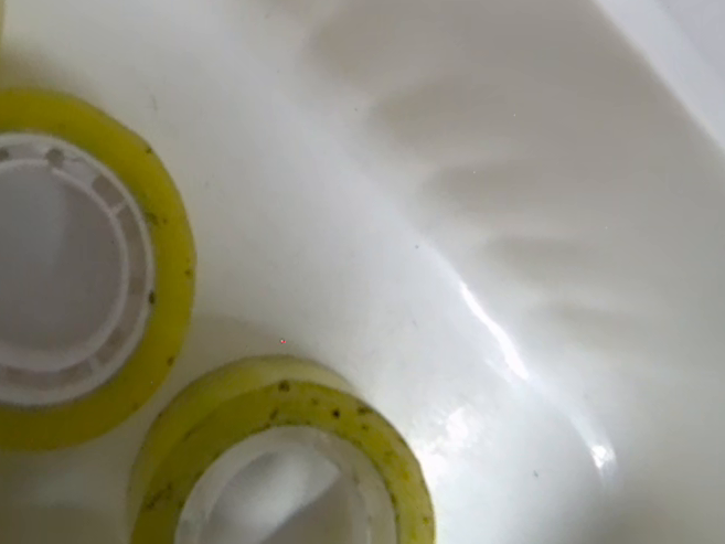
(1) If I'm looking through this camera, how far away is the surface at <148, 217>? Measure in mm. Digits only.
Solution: 107
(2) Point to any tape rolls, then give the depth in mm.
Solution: <19, 272>, 109 millimeters
